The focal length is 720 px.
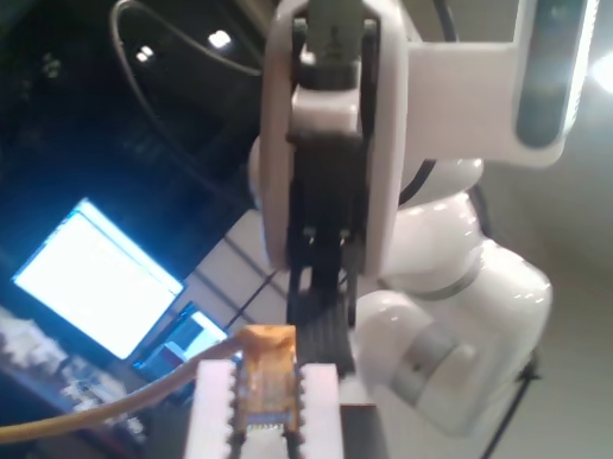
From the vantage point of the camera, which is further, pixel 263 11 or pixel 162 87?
pixel 162 87

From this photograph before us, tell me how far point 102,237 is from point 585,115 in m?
1.77

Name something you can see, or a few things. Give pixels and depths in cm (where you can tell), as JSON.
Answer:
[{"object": "lit monitor", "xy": [98, 273], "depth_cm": 214.8}, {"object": "cable", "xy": [45, 424]}]

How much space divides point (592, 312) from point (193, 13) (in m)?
2.31

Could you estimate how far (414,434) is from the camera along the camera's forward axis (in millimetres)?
2846

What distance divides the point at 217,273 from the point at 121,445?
0.79 meters

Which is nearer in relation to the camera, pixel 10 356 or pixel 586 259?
pixel 10 356

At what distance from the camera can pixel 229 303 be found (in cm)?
263.1

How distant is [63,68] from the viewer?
3.11 metres

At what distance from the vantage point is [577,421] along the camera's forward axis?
3072 millimetres

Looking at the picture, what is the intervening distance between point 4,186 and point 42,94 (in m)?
0.43

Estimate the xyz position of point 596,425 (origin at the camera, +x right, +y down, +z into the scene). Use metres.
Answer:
(1.175, 0.792, 3.019)

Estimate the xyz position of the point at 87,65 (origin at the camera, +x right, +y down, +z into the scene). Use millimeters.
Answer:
(-962, -720, 3153)

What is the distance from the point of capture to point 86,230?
211.1 centimetres

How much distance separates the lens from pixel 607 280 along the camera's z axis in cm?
354.1

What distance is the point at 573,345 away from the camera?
336.3 centimetres

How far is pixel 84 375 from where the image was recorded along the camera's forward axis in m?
2.07

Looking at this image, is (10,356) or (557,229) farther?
(557,229)
